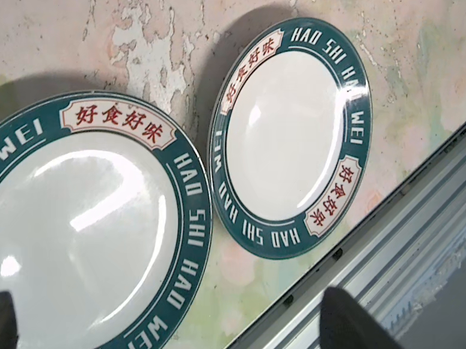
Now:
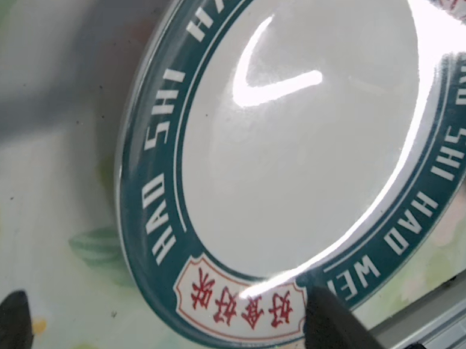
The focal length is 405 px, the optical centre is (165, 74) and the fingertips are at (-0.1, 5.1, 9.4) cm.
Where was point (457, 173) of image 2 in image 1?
[205, 240]
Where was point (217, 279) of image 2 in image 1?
out of view
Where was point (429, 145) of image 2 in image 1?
[181, 227]
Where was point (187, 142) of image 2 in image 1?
out of view
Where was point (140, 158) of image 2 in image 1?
out of view
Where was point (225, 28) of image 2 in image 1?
out of view
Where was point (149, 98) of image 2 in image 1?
out of view
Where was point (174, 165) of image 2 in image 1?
out of view
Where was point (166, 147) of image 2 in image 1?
out of view
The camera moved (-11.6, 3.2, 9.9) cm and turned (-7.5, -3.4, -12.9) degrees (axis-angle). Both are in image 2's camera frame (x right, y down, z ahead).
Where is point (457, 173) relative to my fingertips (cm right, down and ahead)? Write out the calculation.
Match in image 1: (205, 240)
Lens distortion: small
Corrected for the turn = (205, 240) rotated by (7.5, 3.4, 12.9) degrees = (196, 189)
Shift in x = 196 - 457 = -261 px
Pixels from centre = 196 - 165 = 31 px
Depth = (focal length * move right - pixels from centre * move ahead) / shift = (405 * (-11.6) - 31 * 9.9) / (-261) = (-4698 - 306.9) / (-261) = -5004.9 / (-261) = 19.2 cm
Right of the camera ≈ 13.9 cm
Down from the camera ≈ 4.4 cm
Offset = (right, down, depth) - fingertips = (13.9, 4.4, 19.2) - (-0.1, 5.1, 9.4) = (14.0, -0.7, 9.8) cm
Would closing now pinch that exact spot? no
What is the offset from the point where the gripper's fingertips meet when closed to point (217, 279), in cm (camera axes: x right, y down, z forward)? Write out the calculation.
Match in image 1: out of view, so can't triangulate
Depth ≈ 16.0 cm
Right of the camera ≈ 2.1 cm
Down from the camera ≈ 7.5 cm
Offset = (right, down, depth) - fingertips = (2.1, 7.5, 16.0) - (-0.1, 5.1, 9.4) = (2.2, 2.4, 6.6) cm
Would closing now pinch that exact spot? no
